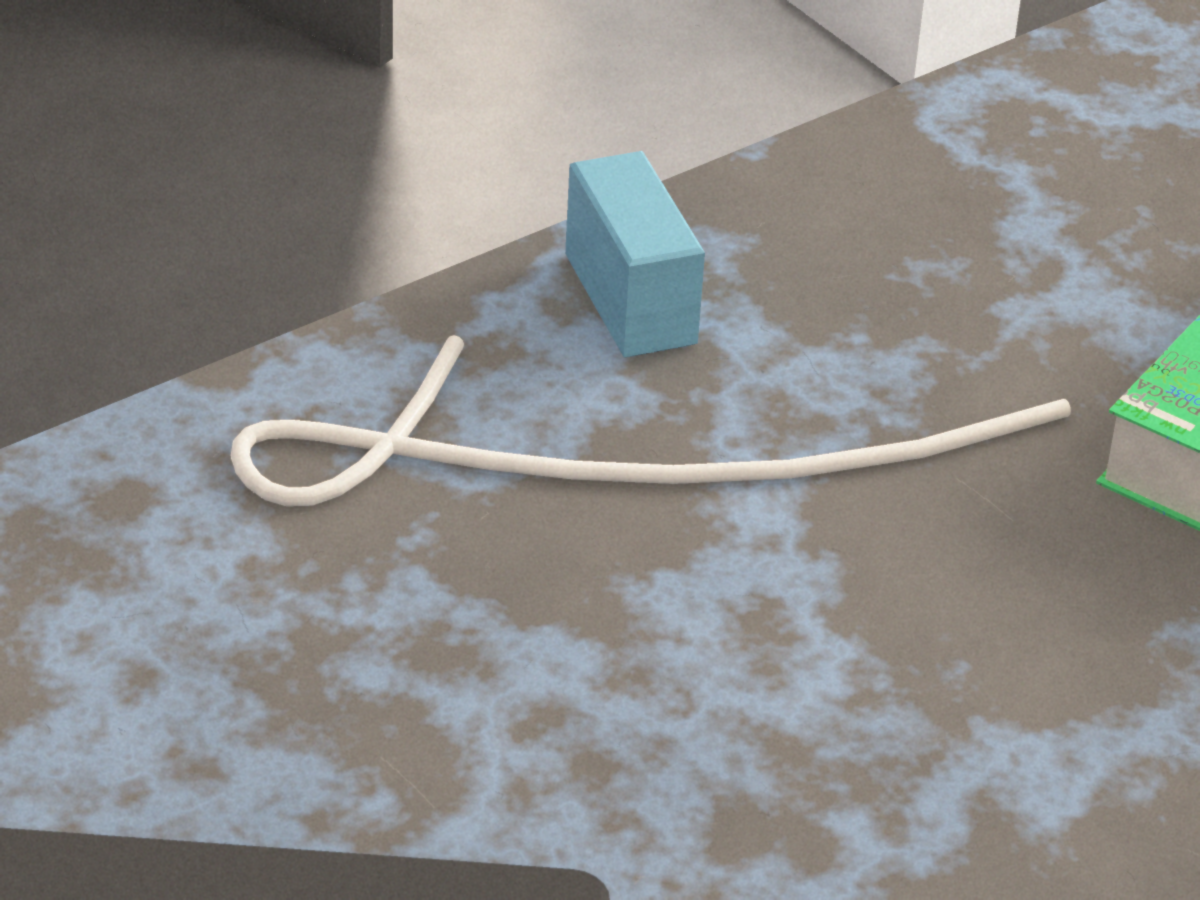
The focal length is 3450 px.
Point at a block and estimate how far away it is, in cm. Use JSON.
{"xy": [634, 253], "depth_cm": 91.2}
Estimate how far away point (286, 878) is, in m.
0.765
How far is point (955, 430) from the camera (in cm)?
90.6
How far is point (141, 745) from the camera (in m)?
0.811
